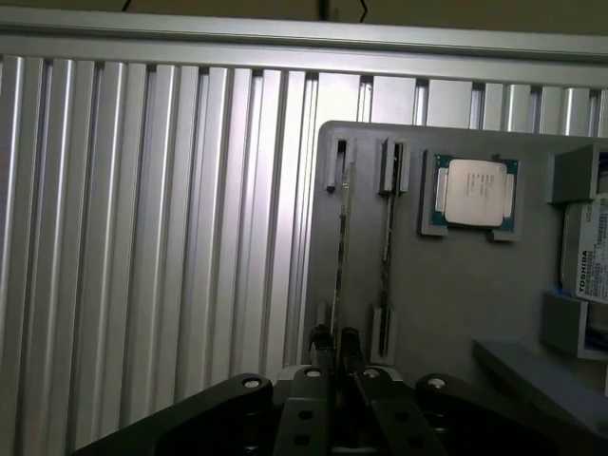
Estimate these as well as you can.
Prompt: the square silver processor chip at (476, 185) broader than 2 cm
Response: yes

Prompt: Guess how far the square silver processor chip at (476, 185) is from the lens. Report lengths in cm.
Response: 24.1 cm

